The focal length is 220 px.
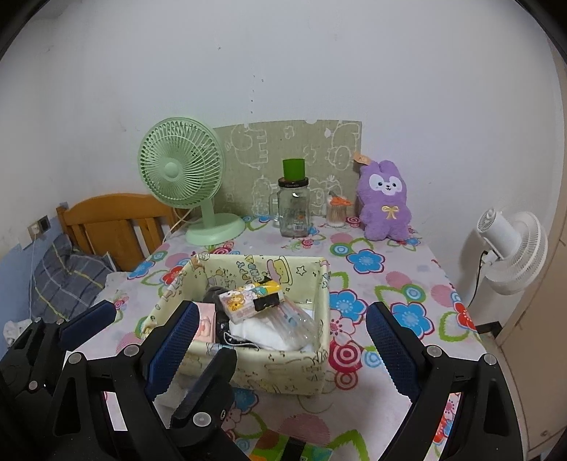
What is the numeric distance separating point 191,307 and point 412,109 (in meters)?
0.68

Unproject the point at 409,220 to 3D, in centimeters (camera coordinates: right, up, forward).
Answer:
(32.4, 3.0, 51.0)

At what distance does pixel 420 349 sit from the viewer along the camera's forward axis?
6.6cm

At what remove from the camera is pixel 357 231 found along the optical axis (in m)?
0.57

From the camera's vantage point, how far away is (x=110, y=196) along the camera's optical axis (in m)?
0.70

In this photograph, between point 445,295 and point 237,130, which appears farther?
point 237,130

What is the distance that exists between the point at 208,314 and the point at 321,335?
14.8cm

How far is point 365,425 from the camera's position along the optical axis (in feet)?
0.53

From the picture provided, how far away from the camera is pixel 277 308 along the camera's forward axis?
266 millimetres

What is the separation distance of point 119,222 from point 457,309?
3.643 ft

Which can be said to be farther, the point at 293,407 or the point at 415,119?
the point at 415,119

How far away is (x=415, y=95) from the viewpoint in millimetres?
468

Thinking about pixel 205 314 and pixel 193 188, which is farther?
pixel 193 188

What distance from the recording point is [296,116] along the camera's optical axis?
558mm

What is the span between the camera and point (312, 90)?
518 millimetres

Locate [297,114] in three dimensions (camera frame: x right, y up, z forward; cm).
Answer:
(3.7, 31.9, 55.6)

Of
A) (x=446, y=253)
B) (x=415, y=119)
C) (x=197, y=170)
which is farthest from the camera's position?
(x=446, y=253)

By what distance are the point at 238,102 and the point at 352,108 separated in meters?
0.32

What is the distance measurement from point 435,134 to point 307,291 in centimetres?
59.1

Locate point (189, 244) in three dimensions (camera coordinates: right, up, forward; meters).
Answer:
(-0.252, -0.035, 0.561)

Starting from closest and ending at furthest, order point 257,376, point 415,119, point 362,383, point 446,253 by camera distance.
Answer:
1. point 257,376
2. point 362,383
3. point 415,119
4. point 446,253

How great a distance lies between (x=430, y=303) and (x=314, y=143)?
48.7 centimetres

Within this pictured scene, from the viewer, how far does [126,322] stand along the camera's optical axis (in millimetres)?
309
